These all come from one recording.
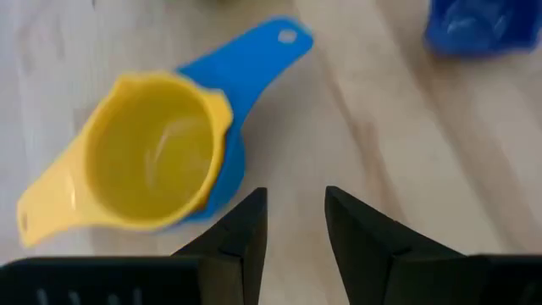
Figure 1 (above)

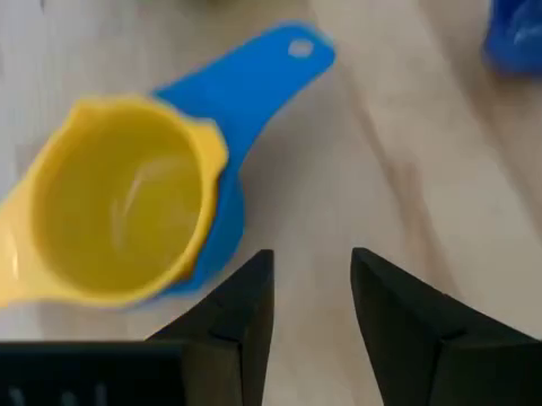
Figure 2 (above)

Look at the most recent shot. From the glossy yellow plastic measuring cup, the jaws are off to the right as seen in the photo.
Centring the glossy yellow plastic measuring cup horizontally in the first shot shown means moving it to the right.
